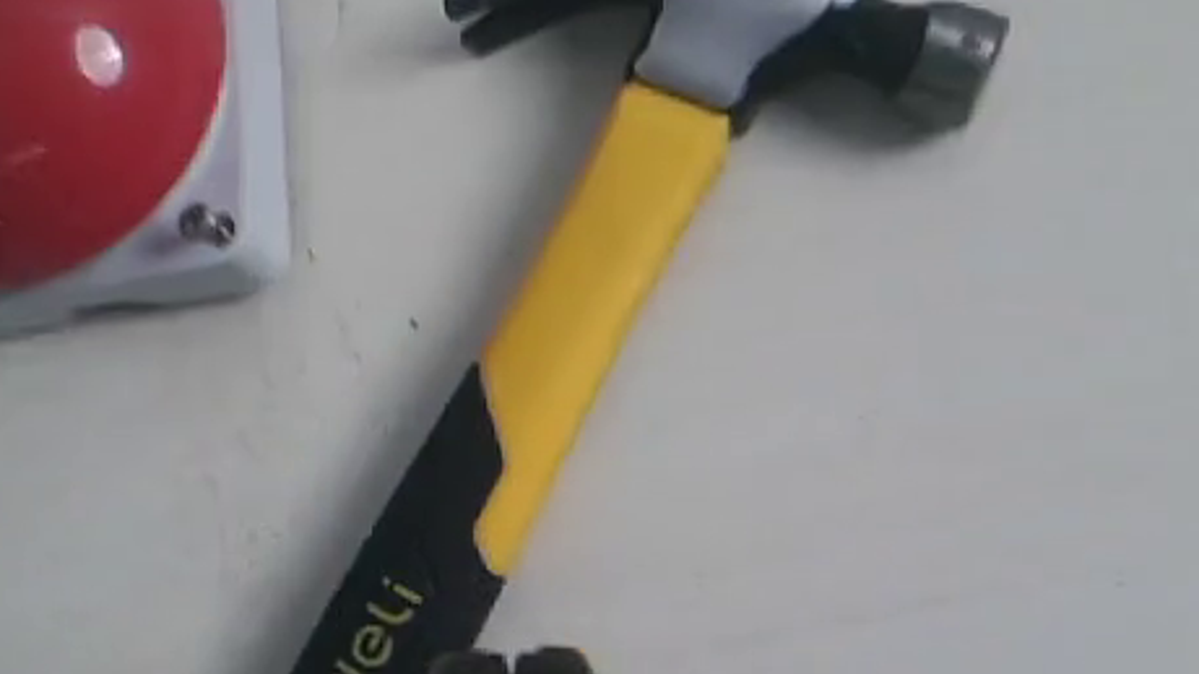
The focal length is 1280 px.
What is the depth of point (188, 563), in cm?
28.2
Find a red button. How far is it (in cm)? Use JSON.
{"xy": [14, 50], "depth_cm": 23.7}
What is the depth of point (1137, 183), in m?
0.251
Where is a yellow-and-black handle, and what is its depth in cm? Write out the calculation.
Location: (417, 594)
Edges: (358, 557), (480, 627)
Span in the image = √((480 − 358)² + (627 − 557)²) = 141 px
Actual span ≈ 2.7 cm
Depth = focal length × actual span / span in the image = 1280 × 2.7 / 141 = 24.5 cm
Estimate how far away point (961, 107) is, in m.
0.246
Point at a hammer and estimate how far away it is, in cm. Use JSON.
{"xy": [758, 9], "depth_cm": 25.2}
